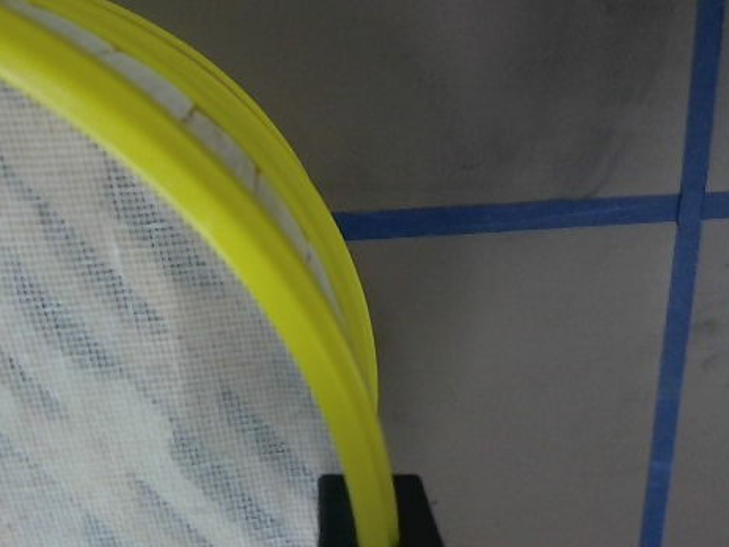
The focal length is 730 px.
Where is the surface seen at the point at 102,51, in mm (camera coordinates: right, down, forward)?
(-40, -34, 108)

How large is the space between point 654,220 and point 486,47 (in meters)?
0.088

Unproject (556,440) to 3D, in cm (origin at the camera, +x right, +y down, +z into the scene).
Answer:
(7.2, 6.3, 28.3)

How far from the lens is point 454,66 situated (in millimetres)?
235

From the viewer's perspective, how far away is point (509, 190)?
25.1 centimetres

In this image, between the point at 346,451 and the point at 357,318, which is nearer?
the point at 346,451

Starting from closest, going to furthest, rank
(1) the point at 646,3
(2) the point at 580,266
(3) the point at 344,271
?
(3) the point at 344,271
(1) the point at 646,3
(2) the point at 580,266

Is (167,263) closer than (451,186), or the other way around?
(167,263)

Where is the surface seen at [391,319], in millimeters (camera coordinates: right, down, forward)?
(9, 16, 255)

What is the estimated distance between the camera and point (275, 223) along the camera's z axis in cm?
11.1

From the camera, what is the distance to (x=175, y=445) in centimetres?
17.5

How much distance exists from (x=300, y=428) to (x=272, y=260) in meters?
0.067

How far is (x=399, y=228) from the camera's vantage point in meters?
0.247

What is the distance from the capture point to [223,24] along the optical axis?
8.53 inches

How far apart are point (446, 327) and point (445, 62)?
0.298ft

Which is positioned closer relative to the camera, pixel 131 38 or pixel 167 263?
pixel 131 38

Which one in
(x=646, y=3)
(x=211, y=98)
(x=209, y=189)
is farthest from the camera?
(x=646, y=3)

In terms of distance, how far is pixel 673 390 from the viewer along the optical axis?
287 mm

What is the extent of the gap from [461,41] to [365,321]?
94 millimetres

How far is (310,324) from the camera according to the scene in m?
0.110

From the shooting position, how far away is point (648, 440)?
292 millimetres

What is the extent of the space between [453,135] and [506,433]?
4.45 inches

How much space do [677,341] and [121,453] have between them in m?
0.206
